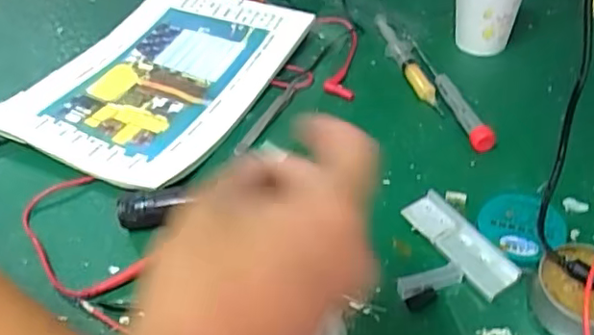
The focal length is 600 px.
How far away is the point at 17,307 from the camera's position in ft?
0.94

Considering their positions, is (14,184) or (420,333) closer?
(420,333)

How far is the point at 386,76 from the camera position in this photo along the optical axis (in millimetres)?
631

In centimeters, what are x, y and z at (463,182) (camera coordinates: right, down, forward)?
(14.0, 1.3, 50.8)

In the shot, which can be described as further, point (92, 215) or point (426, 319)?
point (92, 215)

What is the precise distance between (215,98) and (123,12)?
0.23 m

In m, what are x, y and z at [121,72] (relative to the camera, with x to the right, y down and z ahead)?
(-0.185, -0.100, 0.638)

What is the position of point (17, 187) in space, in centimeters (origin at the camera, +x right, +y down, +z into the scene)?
(-25.7, 1.8, 55.7)

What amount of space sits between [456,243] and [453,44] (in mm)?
284

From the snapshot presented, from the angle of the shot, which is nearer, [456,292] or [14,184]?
[456,292]

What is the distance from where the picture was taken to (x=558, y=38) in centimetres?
64.0

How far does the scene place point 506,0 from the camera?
58.7 centimetres

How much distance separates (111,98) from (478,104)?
0.37m

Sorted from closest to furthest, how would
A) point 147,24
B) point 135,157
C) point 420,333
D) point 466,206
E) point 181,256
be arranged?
point 181,256 < point 420,333 < point 466,206 < point 135,157 < point 147,24

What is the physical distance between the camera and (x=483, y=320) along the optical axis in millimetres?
420

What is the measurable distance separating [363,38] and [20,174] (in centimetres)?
37.4

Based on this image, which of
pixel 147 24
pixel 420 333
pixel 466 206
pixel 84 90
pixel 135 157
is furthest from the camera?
pixel 147 24

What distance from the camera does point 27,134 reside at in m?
0.57

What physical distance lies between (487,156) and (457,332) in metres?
0.18

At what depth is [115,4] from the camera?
0.77 meters

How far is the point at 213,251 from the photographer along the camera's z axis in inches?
9.42

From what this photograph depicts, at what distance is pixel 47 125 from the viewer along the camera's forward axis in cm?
58.1

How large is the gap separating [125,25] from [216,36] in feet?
0.37
